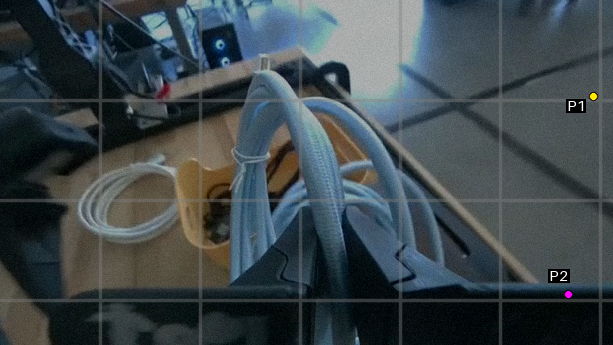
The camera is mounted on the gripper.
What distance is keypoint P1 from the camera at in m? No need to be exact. around 1.8 m
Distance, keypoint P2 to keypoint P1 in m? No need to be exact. around 2.5 m
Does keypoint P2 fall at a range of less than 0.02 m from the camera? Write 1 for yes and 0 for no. 0
